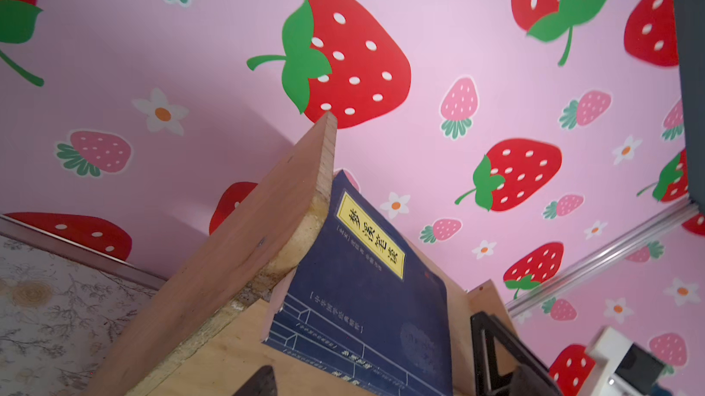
### Would the yellow label seen at (354, 217) remain out ahead of the end effector after it moves 10 centimeters forward?
(a) No (b) Yes
b

### Would a 20 centimeters advance of the TCP along its approach vector fall short of the navy book seen at (365, 301)?
(a) Yes (b) No
b

### does the tool need to go right to center on the yellow label seen at (354, 217)
(a) No (b) Yes
a

### Find the left/right offset of the navy book seen at (365, 301) relative to the tips of the gripper.
(a) right: 2.1 centimeters (b) left: 2.1 centimeters
b

